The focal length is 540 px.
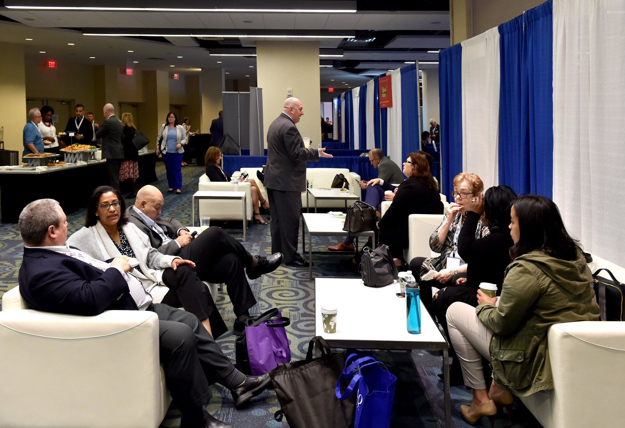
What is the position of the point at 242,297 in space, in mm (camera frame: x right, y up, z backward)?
(-478, -566, -3711)

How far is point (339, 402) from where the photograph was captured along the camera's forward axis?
220 centimetres

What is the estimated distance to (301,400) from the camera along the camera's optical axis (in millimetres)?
2215

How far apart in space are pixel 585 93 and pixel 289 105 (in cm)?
284

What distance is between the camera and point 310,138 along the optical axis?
12.0 meters

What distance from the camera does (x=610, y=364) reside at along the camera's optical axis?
203 cm

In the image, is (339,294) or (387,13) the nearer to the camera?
(339,294)

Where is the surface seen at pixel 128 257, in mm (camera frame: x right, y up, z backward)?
(-1007, -239, -2977)

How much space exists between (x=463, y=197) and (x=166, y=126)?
8482 millimetres

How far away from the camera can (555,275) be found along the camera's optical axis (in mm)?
2146

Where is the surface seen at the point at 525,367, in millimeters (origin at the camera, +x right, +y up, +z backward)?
(861, -618, -2199)

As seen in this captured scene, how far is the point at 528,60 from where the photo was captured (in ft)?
13.8

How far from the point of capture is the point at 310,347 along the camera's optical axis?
7.92ft

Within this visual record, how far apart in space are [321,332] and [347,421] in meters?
0.39

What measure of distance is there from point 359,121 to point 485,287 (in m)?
10.6

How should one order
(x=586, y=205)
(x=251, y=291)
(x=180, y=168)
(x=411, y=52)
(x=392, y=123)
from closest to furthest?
(x=586, y=205), (x=251, y=291), (x=392, y=123), (x=180, y=168), (x=411, y=52)

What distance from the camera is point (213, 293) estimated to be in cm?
411

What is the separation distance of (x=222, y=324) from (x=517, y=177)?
8.86ft

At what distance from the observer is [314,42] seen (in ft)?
38.0

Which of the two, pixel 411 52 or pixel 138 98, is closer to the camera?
pixel 411 52

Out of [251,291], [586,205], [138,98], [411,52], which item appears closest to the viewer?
[586,205]

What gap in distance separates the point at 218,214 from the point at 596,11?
5.35 meters

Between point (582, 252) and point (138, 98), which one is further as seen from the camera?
point (138, 98)
